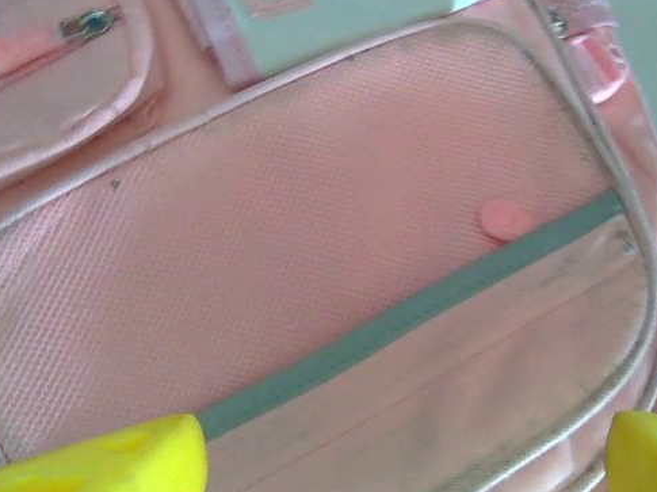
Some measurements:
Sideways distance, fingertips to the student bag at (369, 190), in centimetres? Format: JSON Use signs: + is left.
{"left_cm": 1.2}

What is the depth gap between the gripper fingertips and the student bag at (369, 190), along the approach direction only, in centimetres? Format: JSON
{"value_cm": 11.3}

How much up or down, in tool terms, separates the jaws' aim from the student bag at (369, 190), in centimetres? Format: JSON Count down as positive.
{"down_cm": -0.6}

